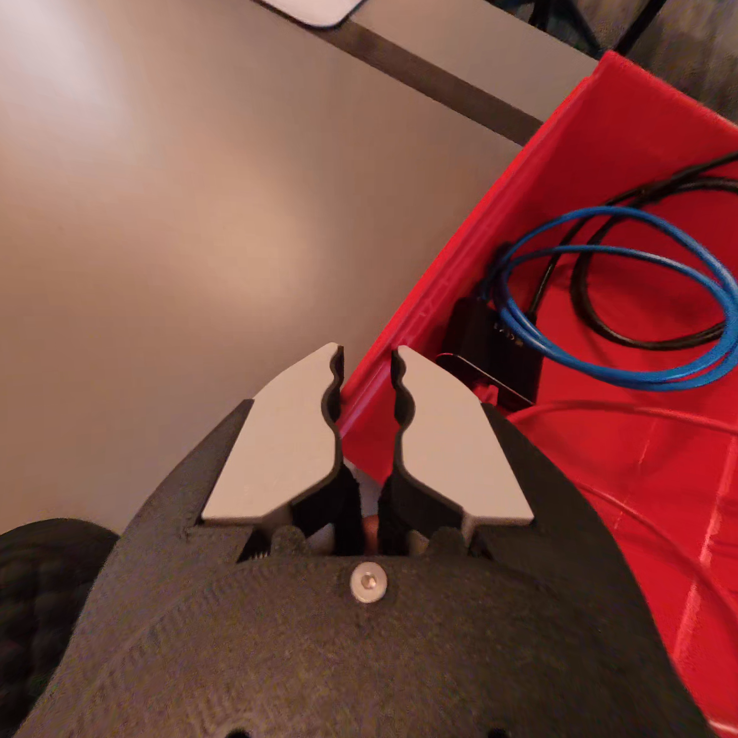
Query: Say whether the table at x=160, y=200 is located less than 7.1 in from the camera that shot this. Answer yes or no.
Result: No
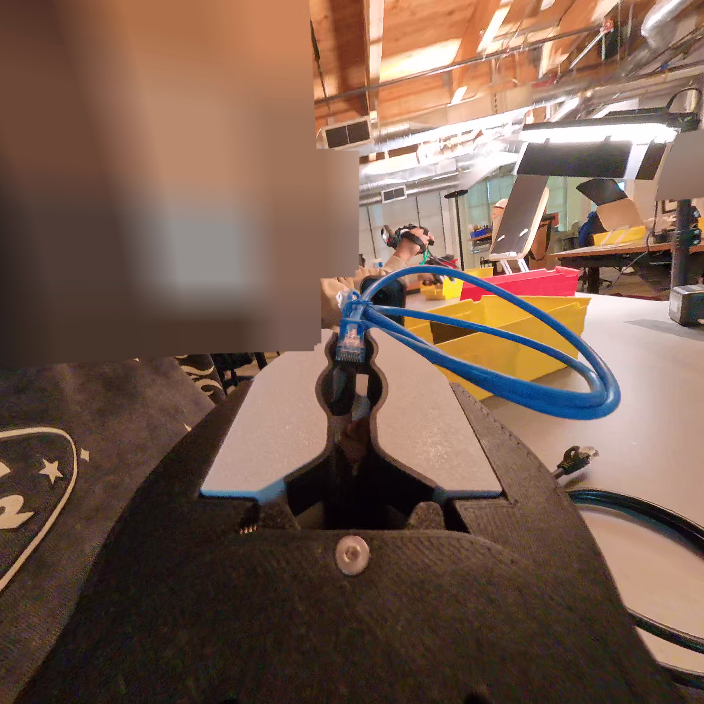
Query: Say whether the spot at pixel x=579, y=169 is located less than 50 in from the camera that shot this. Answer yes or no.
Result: Yes
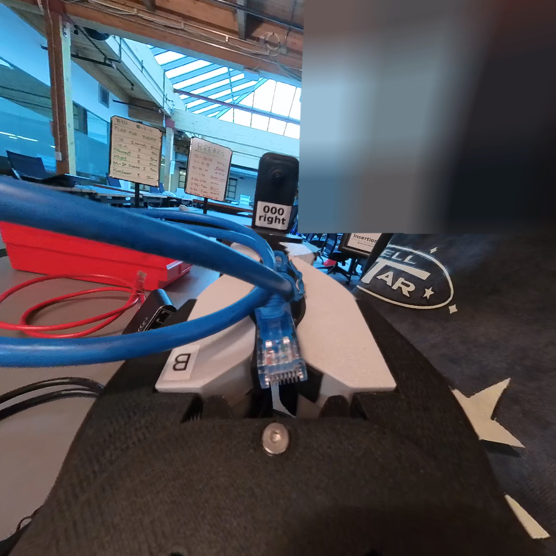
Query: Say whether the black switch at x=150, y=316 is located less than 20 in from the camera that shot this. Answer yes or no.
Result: Yes
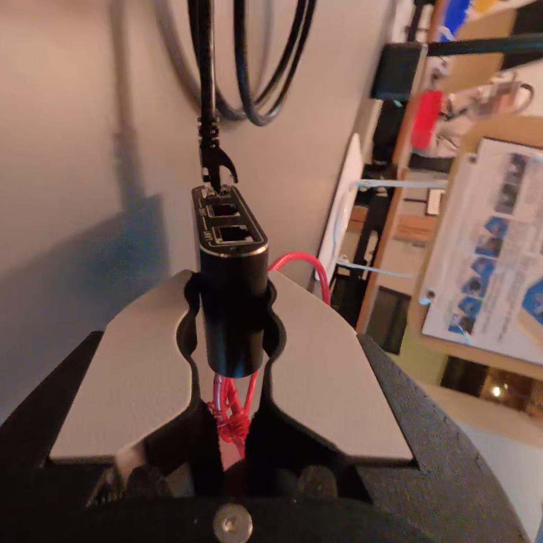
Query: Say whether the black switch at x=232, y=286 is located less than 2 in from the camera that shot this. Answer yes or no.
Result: No
